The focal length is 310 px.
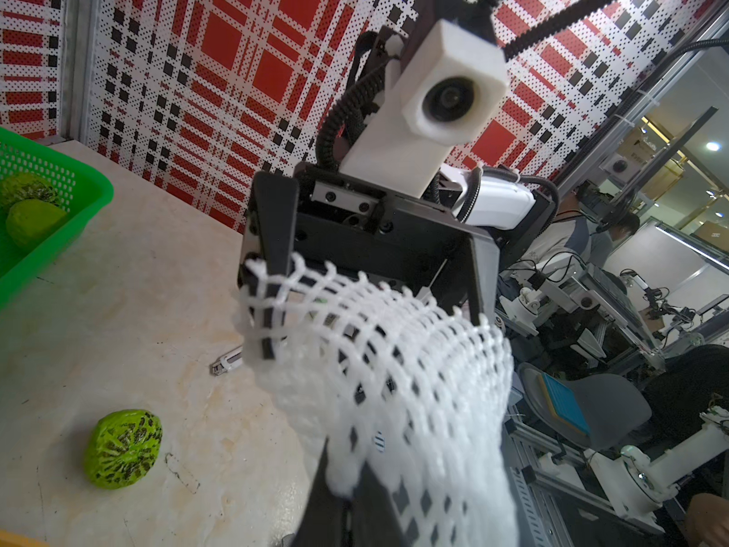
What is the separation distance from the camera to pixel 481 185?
14.02 inches

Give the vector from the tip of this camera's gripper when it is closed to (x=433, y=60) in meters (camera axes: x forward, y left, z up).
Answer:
(0.022, -0.031, 0.125)

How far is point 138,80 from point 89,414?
25.19 inches

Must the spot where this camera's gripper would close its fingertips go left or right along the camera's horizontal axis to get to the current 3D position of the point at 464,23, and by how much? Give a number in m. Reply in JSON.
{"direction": "right", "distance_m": 0.043}

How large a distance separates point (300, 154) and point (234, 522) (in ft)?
2.11

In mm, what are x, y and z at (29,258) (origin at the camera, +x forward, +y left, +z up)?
(338, 396, 17)

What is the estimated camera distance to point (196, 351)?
0.48 meters

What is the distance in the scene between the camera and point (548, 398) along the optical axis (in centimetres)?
135.9

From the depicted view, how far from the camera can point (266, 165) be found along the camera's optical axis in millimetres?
725

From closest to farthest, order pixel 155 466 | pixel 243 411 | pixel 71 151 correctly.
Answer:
pixel 155 466 < pixel 243 411 < pixel 71 151

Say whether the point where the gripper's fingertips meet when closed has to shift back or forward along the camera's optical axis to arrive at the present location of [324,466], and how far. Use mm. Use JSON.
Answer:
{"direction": "back", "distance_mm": 20}

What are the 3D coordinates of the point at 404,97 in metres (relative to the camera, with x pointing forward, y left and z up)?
(0.135, -0.017, 0.072)

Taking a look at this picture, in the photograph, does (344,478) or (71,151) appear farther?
(71,151)

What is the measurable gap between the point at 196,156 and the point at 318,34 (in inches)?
14.93

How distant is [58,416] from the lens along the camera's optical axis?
13.08 inches

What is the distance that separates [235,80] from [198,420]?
2.024 feet

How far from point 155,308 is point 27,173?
0.886 feet

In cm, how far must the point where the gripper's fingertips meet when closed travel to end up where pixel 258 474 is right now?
40.5

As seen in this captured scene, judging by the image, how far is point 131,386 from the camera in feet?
1.30

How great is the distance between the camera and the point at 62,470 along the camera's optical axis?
0.31 m

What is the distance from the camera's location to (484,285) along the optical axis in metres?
0.16

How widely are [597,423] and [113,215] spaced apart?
1778 millimetres

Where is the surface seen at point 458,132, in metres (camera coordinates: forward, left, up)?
(0.142, -0.042, 0.060)

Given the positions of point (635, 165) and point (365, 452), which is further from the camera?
point (635, 165)

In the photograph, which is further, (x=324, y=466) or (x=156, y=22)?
(x=156, y=22)

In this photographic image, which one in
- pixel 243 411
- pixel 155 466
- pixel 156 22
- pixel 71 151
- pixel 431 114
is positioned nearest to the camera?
pixel 431 114

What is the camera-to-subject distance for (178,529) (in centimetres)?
33.0
